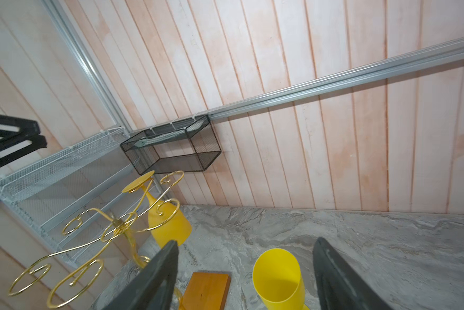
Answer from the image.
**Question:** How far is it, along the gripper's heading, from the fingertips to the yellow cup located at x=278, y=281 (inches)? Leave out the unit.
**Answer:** 5.5

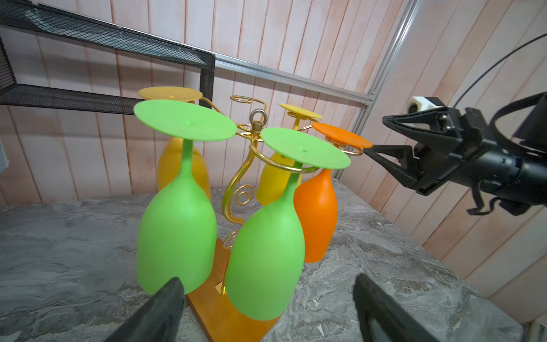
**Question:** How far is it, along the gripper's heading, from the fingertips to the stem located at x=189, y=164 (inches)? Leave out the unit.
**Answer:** 3.8

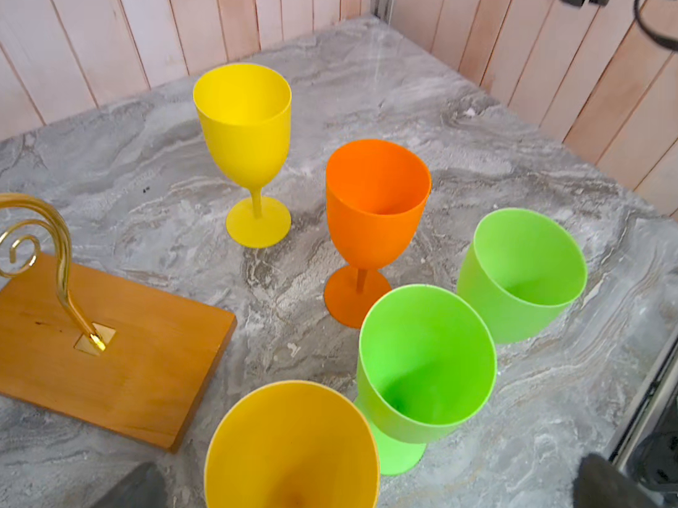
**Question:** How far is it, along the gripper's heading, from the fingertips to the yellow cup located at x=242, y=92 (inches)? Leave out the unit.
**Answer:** 13.8

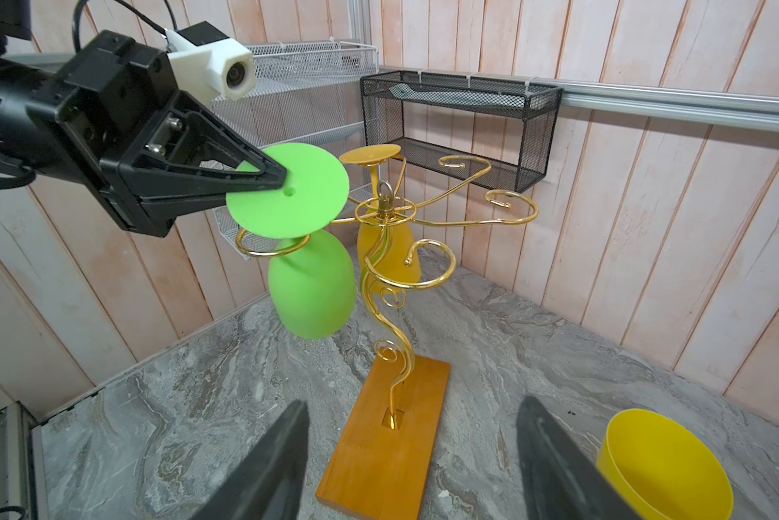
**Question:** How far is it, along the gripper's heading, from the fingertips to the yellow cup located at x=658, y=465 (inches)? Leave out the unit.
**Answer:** 4.7

